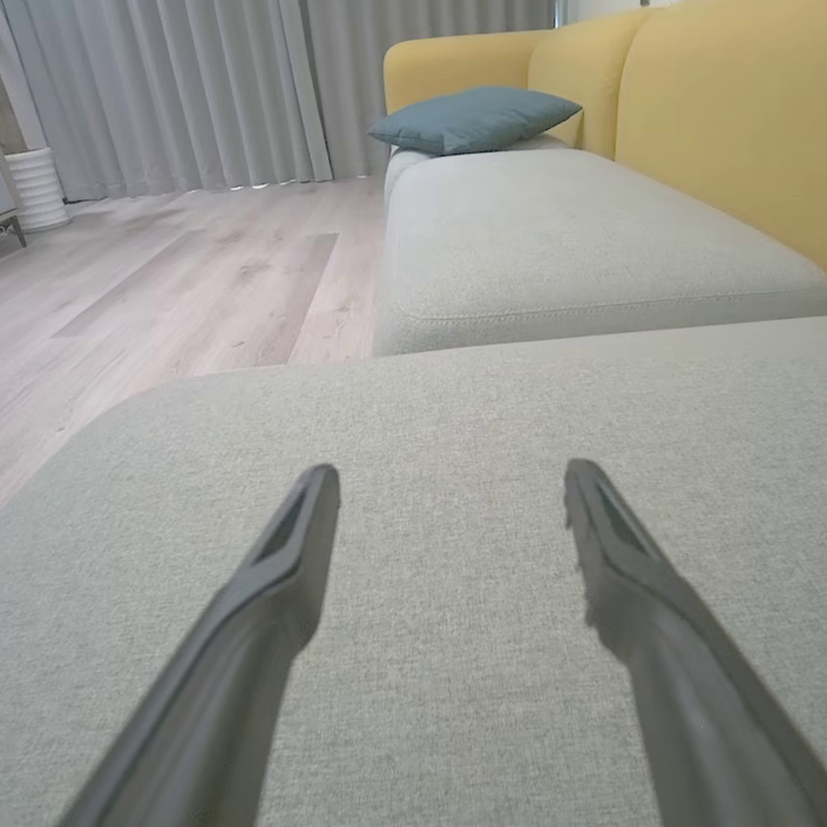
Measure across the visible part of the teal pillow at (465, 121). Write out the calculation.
Physical size ≈ 64.2 cm
Endpoints: (370, 135), (579, 105)
Apparent size = sqrt((579 - 370)^2 + (135 - 105)^2) = 211 px
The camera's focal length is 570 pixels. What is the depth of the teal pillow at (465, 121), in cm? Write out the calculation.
Distance from the camera = focal length * physical size / apparent size = 570 * 64.2 / 211 = 173.4 cm
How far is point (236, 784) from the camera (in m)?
0.06
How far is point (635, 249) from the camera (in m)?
0.71
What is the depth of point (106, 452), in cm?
39.5
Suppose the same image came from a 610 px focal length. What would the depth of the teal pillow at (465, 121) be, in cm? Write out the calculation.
Distance from the camera = focal length * physical size / apparent size = 610 * 64.2 / 211 = 185.6 cm
